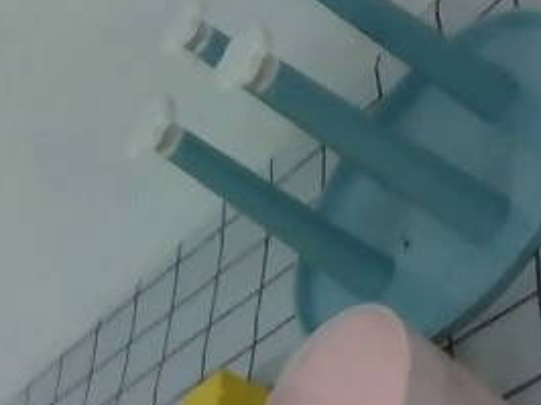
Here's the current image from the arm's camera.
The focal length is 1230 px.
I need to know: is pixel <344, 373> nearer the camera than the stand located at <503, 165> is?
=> yes
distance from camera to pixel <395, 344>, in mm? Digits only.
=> 366
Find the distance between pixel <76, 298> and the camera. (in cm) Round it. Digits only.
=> 72
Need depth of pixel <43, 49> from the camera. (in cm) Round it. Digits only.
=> 61
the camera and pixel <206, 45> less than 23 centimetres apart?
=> no
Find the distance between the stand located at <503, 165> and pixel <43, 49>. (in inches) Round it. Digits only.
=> 10
